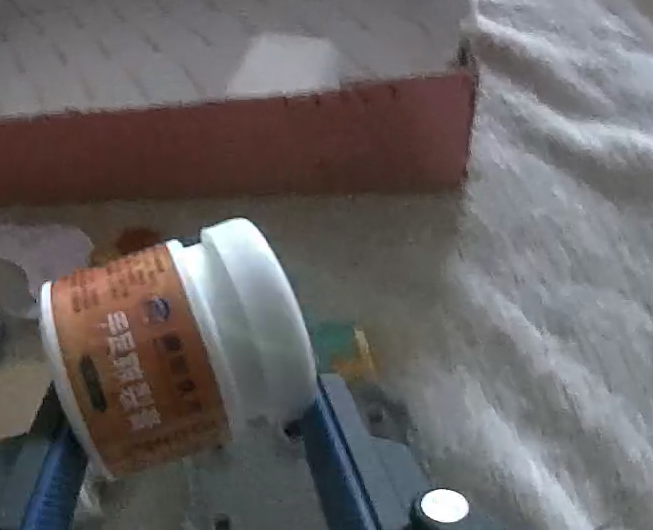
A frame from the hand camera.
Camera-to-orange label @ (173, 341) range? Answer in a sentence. The camera is separated from the orange label @ (173, 341) by 94 mm.
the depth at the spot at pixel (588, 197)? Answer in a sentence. The picture puts the spot at pixel (588, 197) at a depth of 218 mm.
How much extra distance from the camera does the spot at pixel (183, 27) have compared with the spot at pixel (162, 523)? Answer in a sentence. Relative to the camera, the spot at pixel (183, 27) is deeper than the spot at pixel (162, 523) by 134 mm.
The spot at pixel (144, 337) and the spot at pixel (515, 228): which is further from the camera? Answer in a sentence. Measured from the camera, the farther of the spot at pixel (144, 337) and the spot at pixel (515, 228) is the spot at pixel (515, 228).
